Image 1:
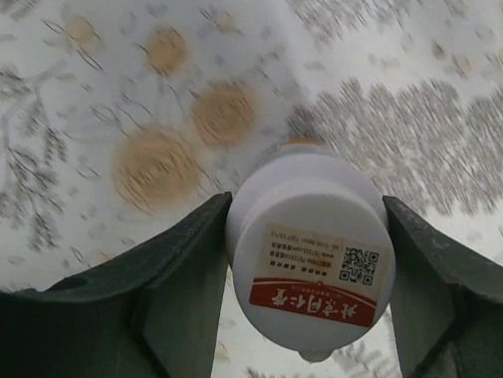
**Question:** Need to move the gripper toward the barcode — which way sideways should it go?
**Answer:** right

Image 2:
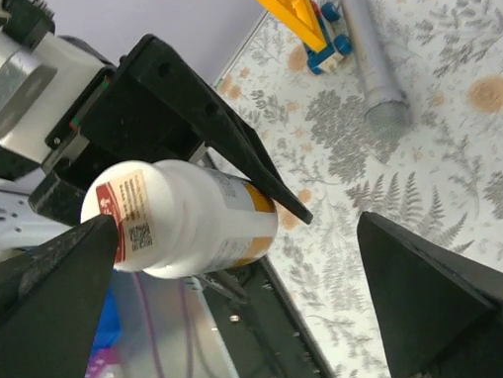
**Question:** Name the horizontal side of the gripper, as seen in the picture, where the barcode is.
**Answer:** left

